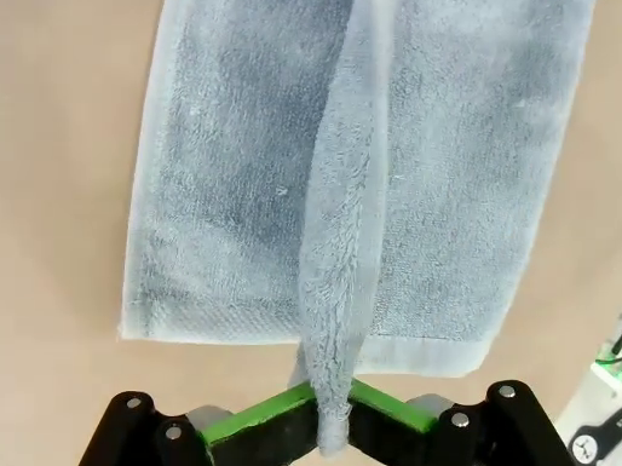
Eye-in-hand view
Is it the case that point x=219, y=98 is closer to the camera than point x=579, y=191?

yes

Can you tell how far the towel at pixel x=241, y=167 is from the camera?

15.4 cm

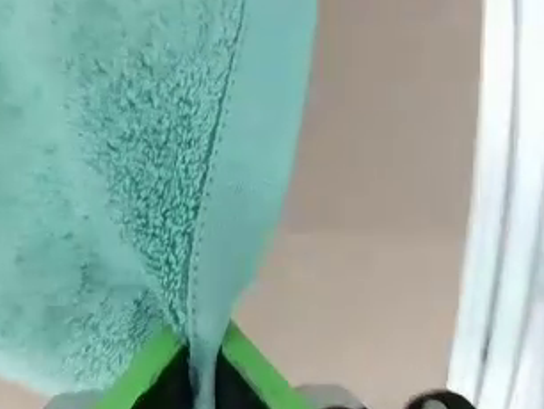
Is it the case that point x=473, y=54 is closer to the camera than point x=528, y=11?

yes

Can you tell how far point x=443, y=356 is from the camera?

29.7 cm

